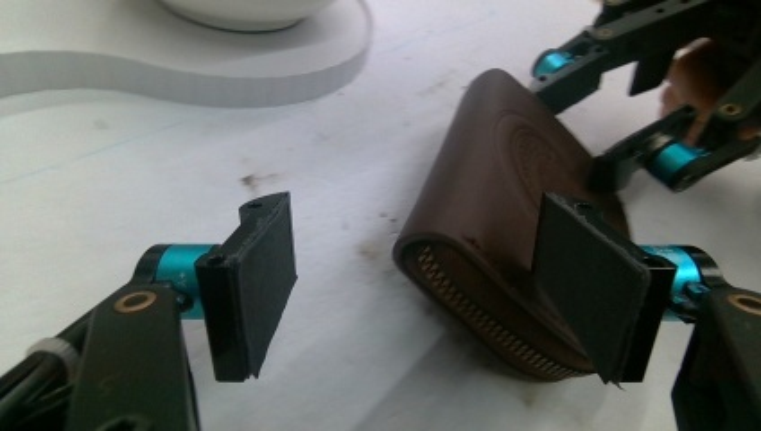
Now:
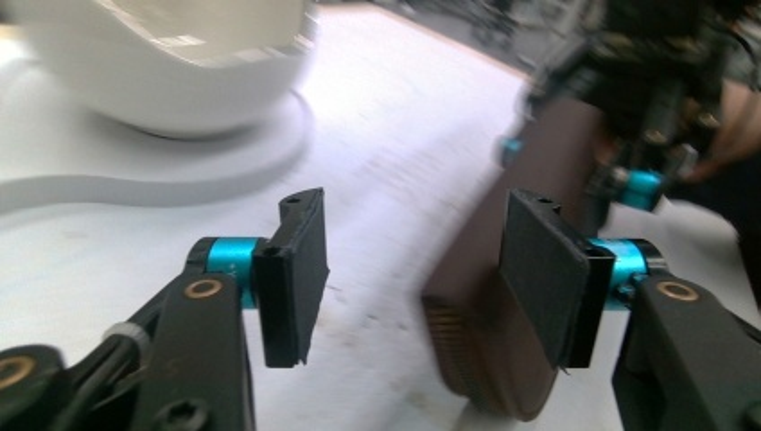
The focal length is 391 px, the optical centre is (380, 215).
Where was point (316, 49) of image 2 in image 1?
out of view
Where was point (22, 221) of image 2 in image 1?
[46, 101]
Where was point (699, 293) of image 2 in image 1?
on the gripper
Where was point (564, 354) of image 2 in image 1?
on the gripper
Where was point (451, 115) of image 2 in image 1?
[530, 42]
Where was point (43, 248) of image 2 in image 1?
[67, 133]
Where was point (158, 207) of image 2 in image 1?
[195, 103]
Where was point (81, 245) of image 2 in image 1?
[108, 134]
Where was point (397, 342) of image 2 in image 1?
hidden
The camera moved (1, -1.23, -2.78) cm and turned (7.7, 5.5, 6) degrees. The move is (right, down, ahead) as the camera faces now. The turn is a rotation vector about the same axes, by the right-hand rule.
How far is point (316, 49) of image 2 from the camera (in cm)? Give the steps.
In image 1: out of view, so can't triangulate
Depth ≈ 40.5 cm
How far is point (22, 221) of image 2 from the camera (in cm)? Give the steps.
In image 1: (46, 101)
Lens distortion: small
With the camera's turn undone = (46, 101) rotated by (-7.7, -5.5, -6) degrees = (-23, 188)
Parallax in x = -23 - 22 = -45 px
Pixels from centre = -23 - 380 = -403 px
Depth = (focal length × move right - pixels from centre × move ahead) / parallax = (391 × 1 - (-403) × (-2.78)) / (-45) = (391 - 1120.34) / (-45) = -729.34 / (-45) = 16.2 cm
